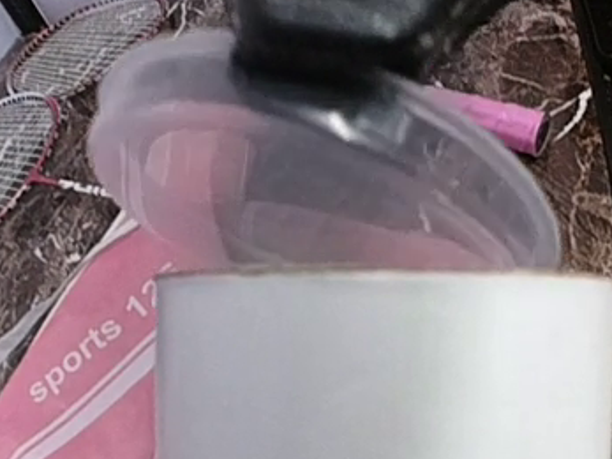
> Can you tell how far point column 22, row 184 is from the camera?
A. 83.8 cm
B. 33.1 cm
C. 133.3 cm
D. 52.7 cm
D
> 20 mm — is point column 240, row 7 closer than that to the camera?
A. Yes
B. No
B
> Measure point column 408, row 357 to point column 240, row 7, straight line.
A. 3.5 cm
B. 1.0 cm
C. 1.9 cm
A
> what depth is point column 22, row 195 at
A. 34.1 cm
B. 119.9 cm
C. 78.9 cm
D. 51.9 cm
D
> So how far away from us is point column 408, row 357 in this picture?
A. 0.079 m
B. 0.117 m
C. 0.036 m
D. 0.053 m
D
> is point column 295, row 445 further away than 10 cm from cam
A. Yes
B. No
B
